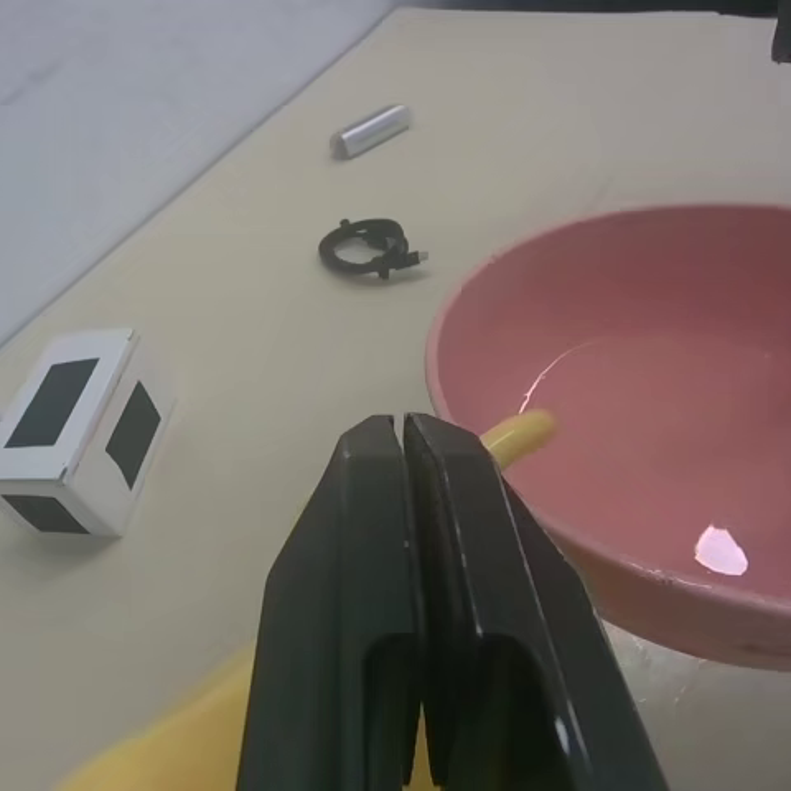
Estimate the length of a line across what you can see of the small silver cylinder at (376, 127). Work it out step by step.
True size ≈ 8.3 cm
Edge pixels: (333, 151), (408, 110)
Size in pixels = √((408 − 333)² + (151 − 110)²) = 85 px
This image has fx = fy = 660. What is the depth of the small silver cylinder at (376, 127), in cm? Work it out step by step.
Distance = focal length × true size ÷ size in pixels = 660 × 8.3 ÷ 85 = 64.4 cm
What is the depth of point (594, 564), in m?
0.127
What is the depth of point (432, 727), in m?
0.064
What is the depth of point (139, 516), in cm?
41.1
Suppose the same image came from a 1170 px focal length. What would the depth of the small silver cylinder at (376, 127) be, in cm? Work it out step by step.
Distance = focal length × true size ÷ size in pixels = 1170 × 8.3 ÷ 85 = 114.2 cm
